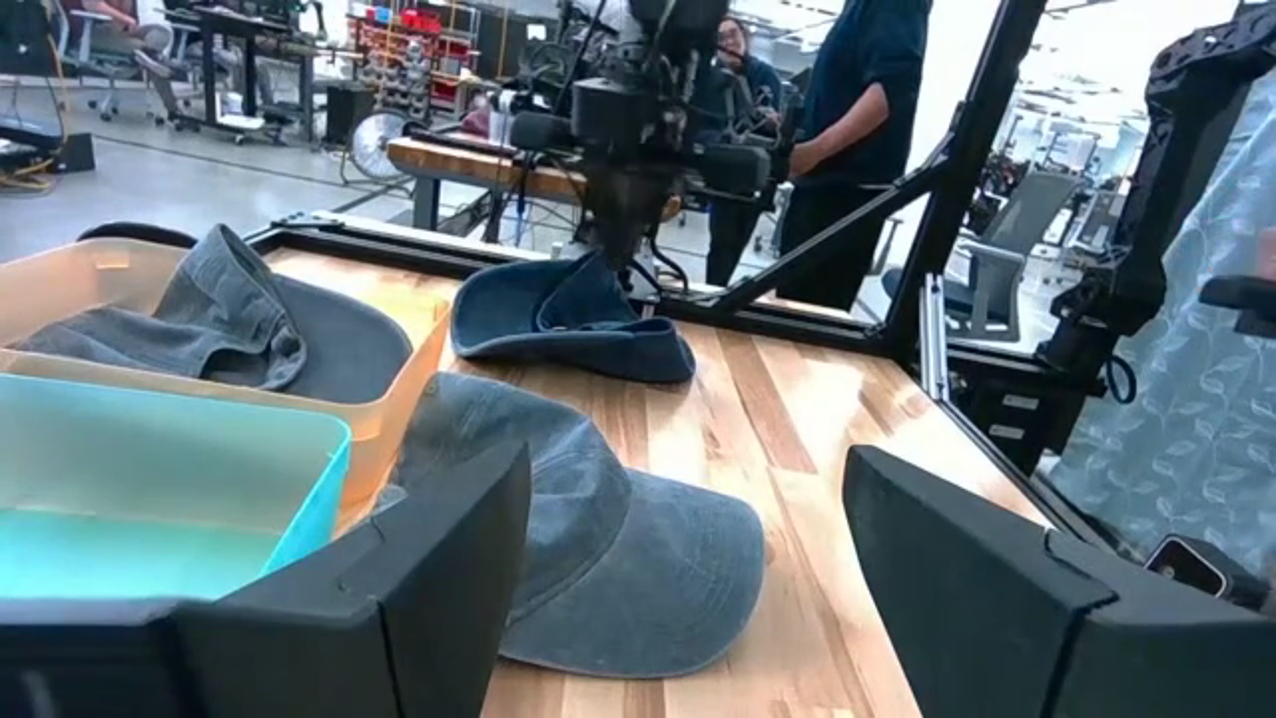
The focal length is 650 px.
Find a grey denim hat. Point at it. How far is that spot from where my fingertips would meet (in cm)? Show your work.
Where the fingertips would meet: at (702, 477), depth ≈ 11.0 cm
Grey denim hat: at (635, 597), depth ≈ 30.1 cm
Ahead = object depth − fingertip depth = 30.1 − 11.0 = 19.1 cm
Right of the fingertips ≈ -1.4 cm
Down from the fingertips ≈ 9.0 cm
Distance = √(ahead² + right² + down²) = √(19.1² + (-1.4)² + 9.0²) = 21.2 cm
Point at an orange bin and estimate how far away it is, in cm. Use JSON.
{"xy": [104, 272], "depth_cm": 46.9}
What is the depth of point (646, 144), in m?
0.45
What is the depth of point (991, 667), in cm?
7.1
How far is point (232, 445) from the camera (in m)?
0.31
